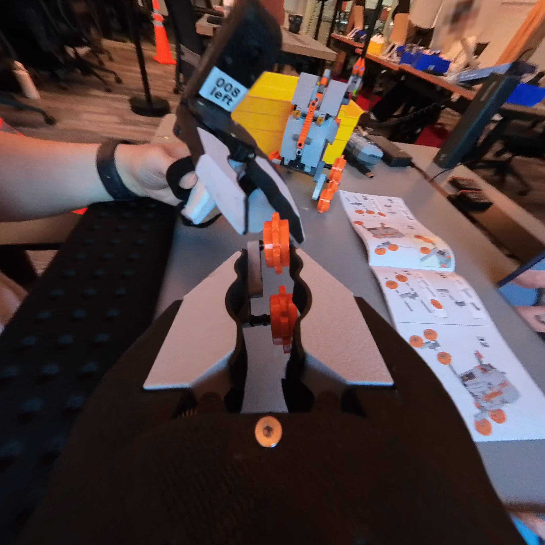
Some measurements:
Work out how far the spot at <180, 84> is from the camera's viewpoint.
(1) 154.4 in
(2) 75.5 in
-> (2) 75.5 in
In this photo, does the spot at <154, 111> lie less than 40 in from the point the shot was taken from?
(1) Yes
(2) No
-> (2) No
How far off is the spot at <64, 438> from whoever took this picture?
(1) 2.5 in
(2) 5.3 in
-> (2) 5.3 in
